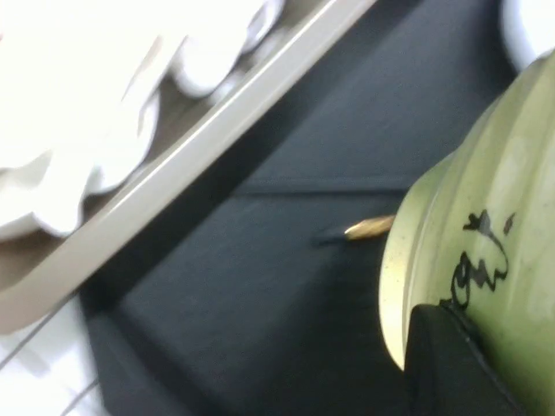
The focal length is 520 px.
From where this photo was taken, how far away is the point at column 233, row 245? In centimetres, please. 28.8 cm.
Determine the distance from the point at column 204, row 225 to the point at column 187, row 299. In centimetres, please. 4.1 cm.
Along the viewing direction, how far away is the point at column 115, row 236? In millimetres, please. 188 mm.
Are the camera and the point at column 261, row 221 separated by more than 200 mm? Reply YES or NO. YES.
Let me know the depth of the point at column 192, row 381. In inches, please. 11.1 in.
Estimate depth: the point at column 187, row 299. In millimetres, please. 281 mm.
